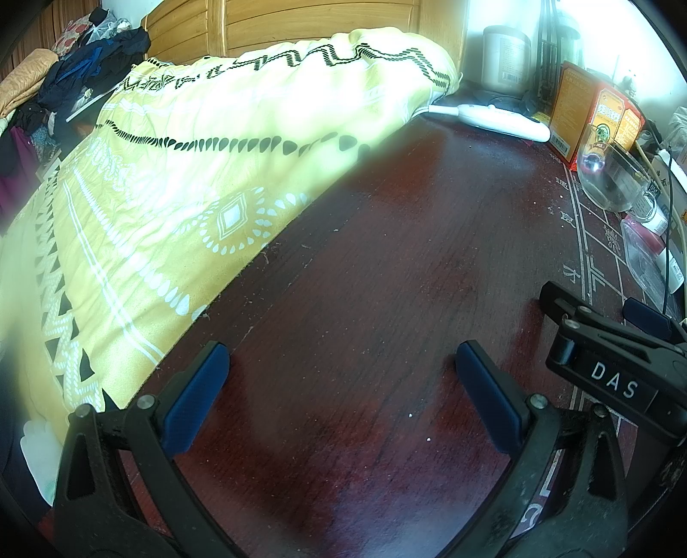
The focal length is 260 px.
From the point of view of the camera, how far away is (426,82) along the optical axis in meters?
0.256

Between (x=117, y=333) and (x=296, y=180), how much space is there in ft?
0.721

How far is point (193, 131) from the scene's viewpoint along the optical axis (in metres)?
0.305

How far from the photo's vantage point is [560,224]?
0.575 ft

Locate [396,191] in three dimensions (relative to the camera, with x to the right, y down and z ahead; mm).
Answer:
(41, -62, 184)

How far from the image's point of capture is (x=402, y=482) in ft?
0.267

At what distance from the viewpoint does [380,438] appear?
3.70 inches

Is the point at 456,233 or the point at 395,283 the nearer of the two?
the point at 395,283

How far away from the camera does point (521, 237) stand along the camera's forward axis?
16.2 centimetres

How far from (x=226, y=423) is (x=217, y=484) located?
30 mm

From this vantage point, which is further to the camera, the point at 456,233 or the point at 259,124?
the point at 259,124

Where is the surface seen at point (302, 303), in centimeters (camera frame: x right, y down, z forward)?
(-1.9, 1.3, 13.2)

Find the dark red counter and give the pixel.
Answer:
[387, 266]

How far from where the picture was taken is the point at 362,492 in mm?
80

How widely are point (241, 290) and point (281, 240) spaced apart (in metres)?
0.039

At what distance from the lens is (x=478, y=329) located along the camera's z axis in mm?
123

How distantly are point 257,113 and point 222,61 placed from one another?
332 mm
